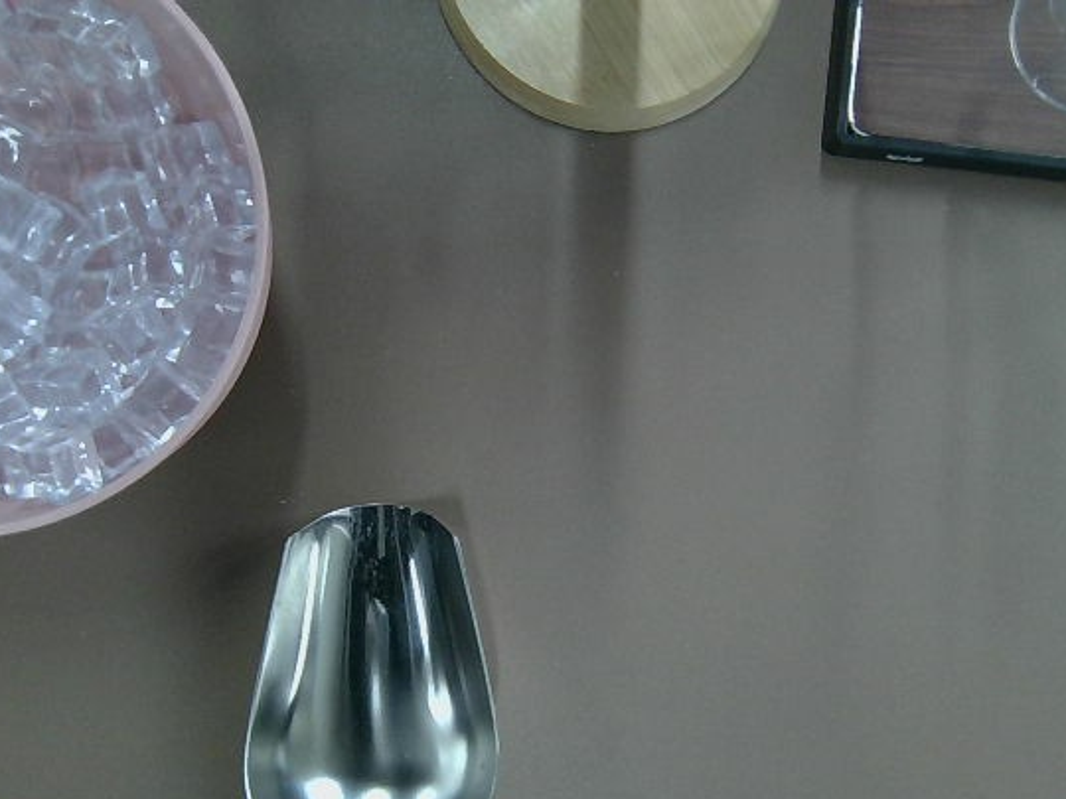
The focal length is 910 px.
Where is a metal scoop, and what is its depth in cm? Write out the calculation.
Position in the image: (374, 740)
Endpoints: (250, 710), (495, 740)
Size in the image = sqrt((495 - 250)**2 + (740 - 710)**2) = 247 px
Real size ~ 9.6 cm
Distance = focal length * real size / size in the image = 910 * 9.6 / 247 = 35.4 cm
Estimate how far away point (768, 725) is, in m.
0.399
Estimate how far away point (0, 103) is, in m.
0.329
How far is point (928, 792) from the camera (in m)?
0.403
